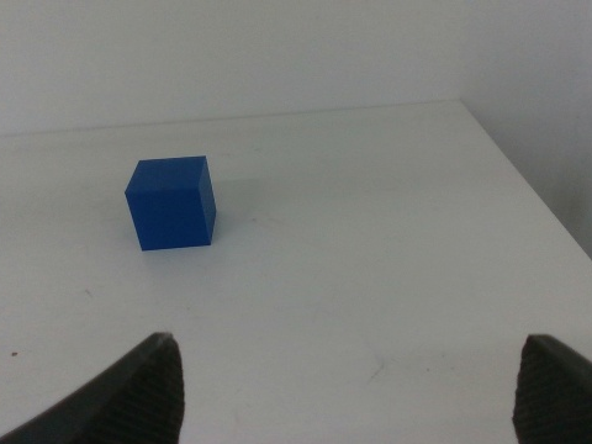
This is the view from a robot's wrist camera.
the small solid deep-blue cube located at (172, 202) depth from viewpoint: 39.2 cm
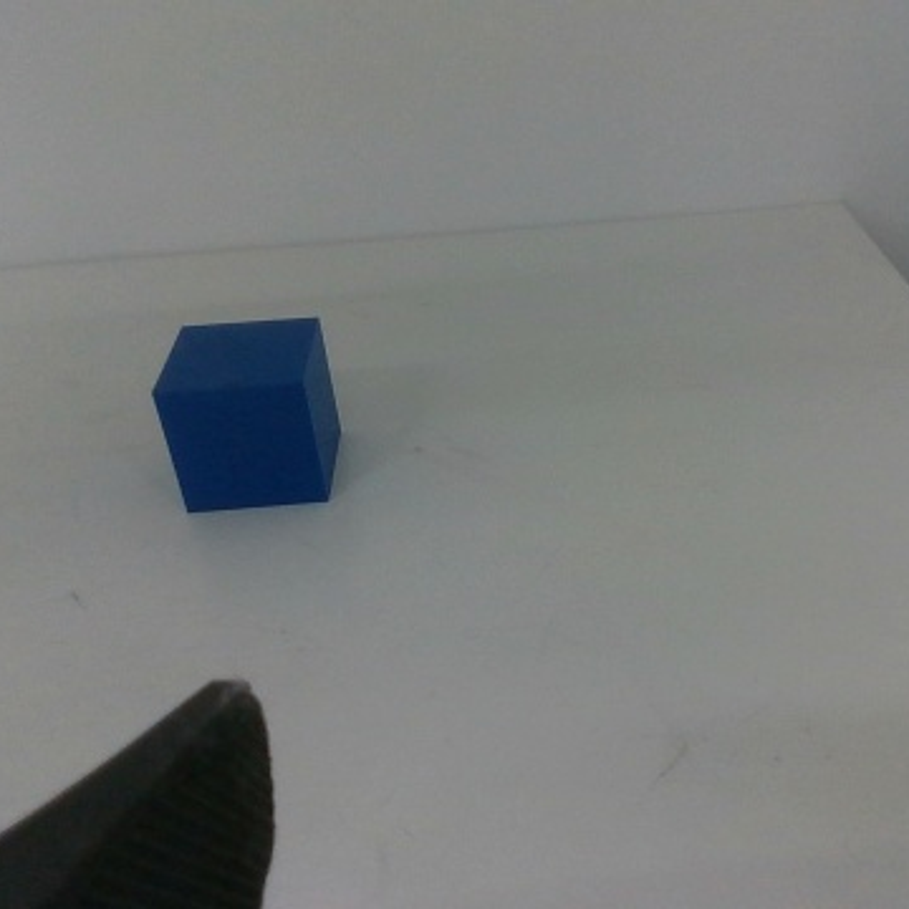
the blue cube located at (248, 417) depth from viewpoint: 39.3 cm
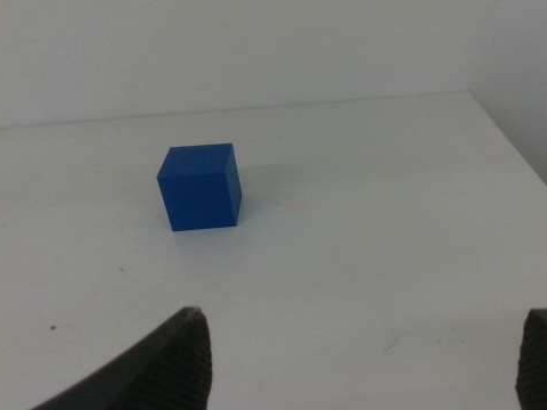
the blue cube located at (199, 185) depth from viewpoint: 39.0 cm
